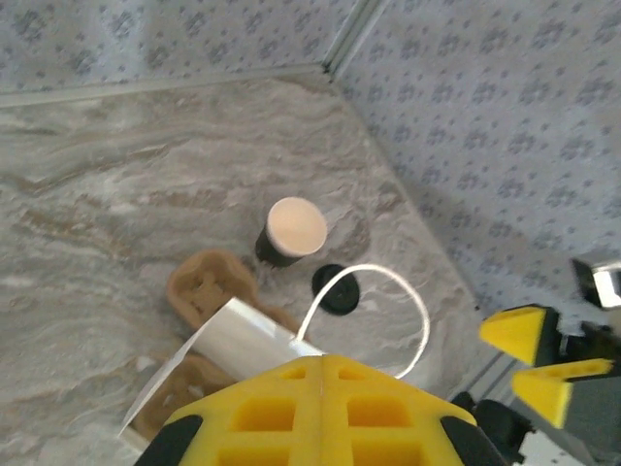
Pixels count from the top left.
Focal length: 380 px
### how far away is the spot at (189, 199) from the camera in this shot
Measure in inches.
23.6 inches

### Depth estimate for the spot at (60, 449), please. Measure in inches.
16.0 inches

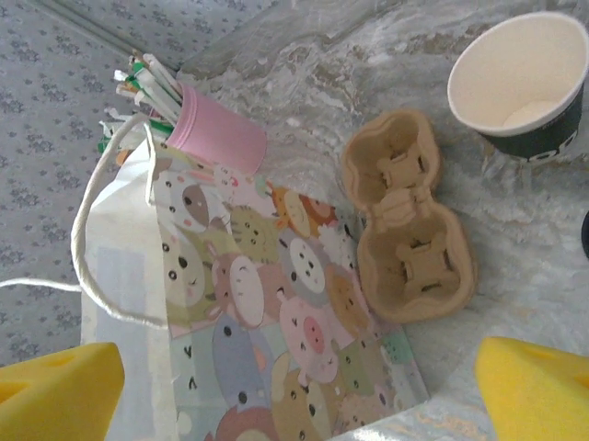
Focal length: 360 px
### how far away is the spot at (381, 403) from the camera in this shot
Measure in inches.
10.9 inches

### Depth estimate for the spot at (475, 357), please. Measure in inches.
12.7 inches

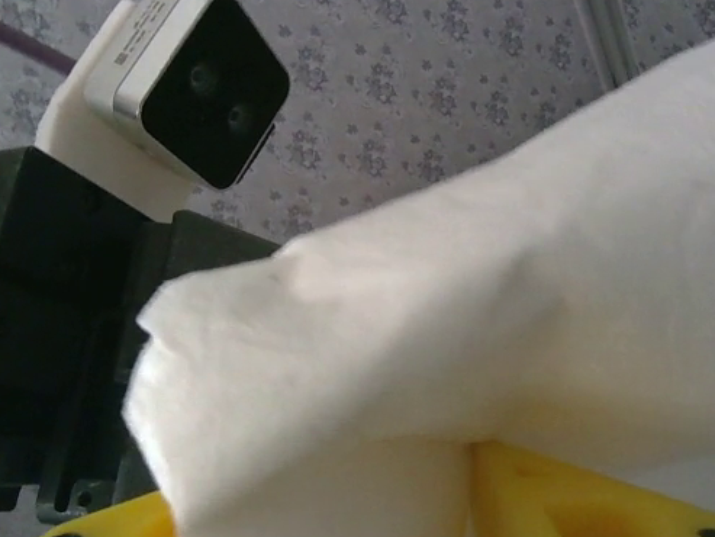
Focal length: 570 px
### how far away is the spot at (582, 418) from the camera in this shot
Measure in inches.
3.4 inches

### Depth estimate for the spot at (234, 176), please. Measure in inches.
6.6 inches

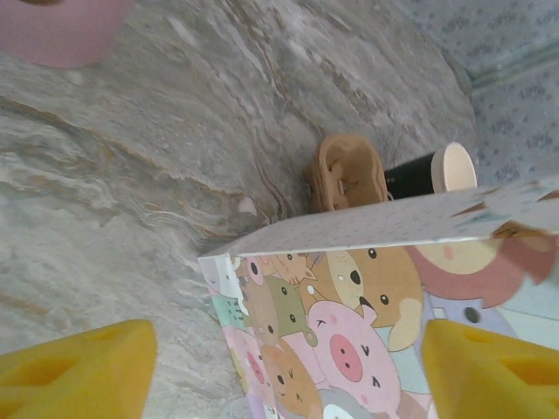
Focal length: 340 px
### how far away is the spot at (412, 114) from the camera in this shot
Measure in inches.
23.1 inches

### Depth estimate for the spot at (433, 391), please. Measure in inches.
3.5 inches

